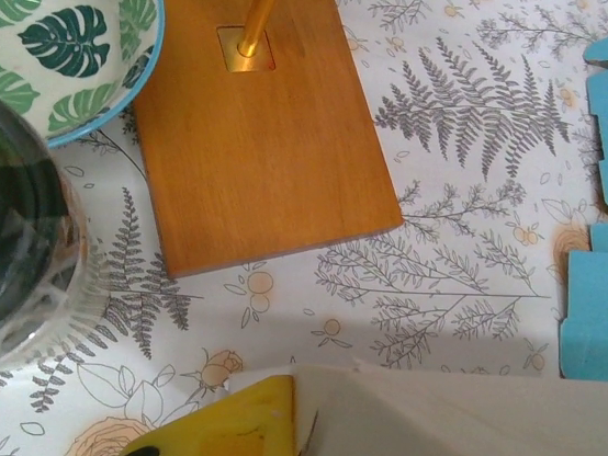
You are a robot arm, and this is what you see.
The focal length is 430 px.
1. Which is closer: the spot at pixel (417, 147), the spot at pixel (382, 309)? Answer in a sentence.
The spot at pixel (382, 309) is the nearer one.
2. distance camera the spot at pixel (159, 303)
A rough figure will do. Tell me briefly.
Close to 0.19 m.
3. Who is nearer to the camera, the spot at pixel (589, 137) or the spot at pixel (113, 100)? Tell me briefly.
The spot at pixel (113, 100), by the look of it.
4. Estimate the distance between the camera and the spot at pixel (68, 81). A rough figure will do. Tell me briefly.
Around 0.19 m.
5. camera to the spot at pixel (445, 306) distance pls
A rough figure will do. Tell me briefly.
Depth: 0.24 m.
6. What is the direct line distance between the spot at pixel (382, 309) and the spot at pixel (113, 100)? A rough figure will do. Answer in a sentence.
I get 0.16 m.
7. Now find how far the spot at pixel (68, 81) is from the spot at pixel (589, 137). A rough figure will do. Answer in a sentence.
The distance is about 0.34 m.
